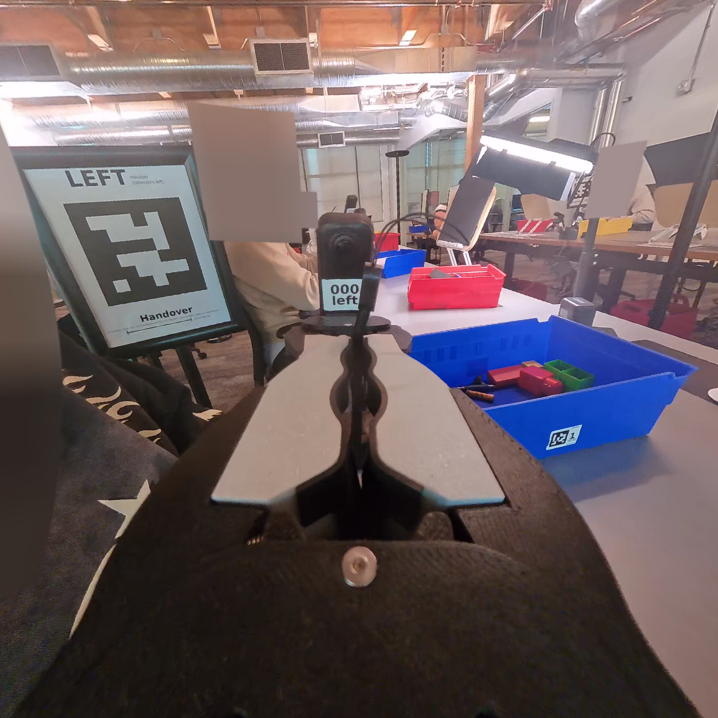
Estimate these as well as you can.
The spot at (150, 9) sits three hundred forty-one centimetres from the camera.
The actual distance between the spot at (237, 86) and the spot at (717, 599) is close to five hundred thirty-three centimetres.
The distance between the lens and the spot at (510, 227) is four hundred eighty-eight centimetres.
